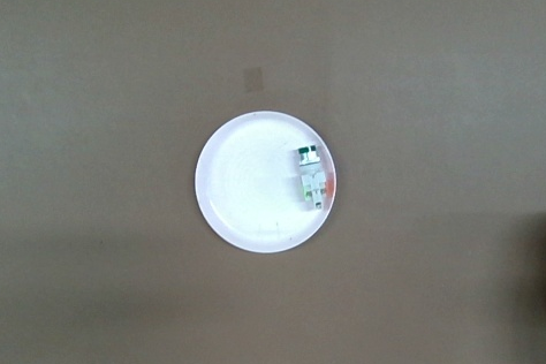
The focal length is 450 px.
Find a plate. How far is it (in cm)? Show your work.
Location: (251, 203)
Edges: (195, 182), (335, 182)
Size in pixels = 335 - 195 = 140 px
True size: about 18.5 cm
Depth = focal length * true size / size in pixels = 450 * 18.5 / 140 = 59.5 cm
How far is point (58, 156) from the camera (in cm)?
59.1
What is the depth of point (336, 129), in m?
0.593
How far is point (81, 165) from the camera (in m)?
0.593
